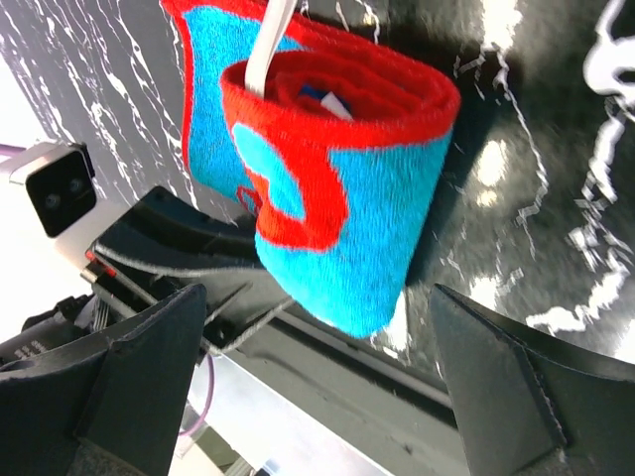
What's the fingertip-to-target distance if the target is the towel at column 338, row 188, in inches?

1.6 inches

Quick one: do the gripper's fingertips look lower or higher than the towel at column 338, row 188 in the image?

lower

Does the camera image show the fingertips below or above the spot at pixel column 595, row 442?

above

